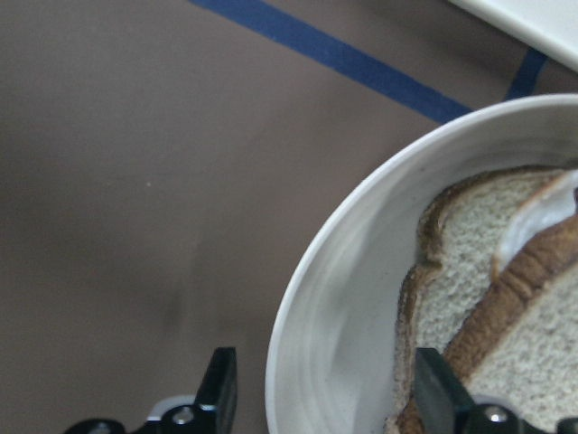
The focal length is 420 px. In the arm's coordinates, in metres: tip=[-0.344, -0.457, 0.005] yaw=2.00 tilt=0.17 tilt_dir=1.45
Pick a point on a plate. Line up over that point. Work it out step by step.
Plate: at (330, 359)
Spot straight below the gripper: (323, 368)
Error right in the picture ≈ 0.003 m
Error up in the picture ≈ 0.003 m
Picture right, in the arm's axes = (cos(yaw), sin(yaw)) = (cos(2.00), sin(2.00)) = (-0.416, 0.909)
Picture up, in the arm's axes = (-sin(yaw), cos(yaw)) = (-0.909, -0.416)
Move = error right × picture right + error up × picture up = 0.003 × (-0.416, 0.909) + 0.003 × (-0.909, -0.416) = (-0.004, 0.001) m
Target = tip + move = (-0.344, -0.457) + (-0.004, 0.001) = (-0.348, -0.456) m
Length of the move = √((-0.004)² + 0.001²) = 0.004 m
Already lined up (within 0.02 m)? 0.004 < 0.02, so yes
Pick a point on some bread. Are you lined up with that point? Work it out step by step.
Bread: at (462, 225)
Spot straight below the gripper: (323, 368)
Error right in the picture ≈ 0.049 m
Error up in the picture ≈ 0.056 m
Picture right, in the arm's axes = (cos(yaw), sin(yaw)) = (cos(2.00), sin(2.00)) = (-0.416, 0.909)
Picture up, in the arm's axes = (-sin(yaw), cos(yaw)) = (-0.909, -0.416)
Move = error right × picture right + error up × picture up = 0.049 × (-0.416, 0.909) + 0.056 × (-0.909, -0.416) = (-0.071, 0.021) m
Target = tip + move = (-0.344, -0.457) + (-0.071, 0.021) = (-0.415, -0.436) m
Length of the move = √((-0.071)² + 0.021²) = 0.074 m
Lined up (within 0.02 m)? 0.074 ≥ 0.02, so no
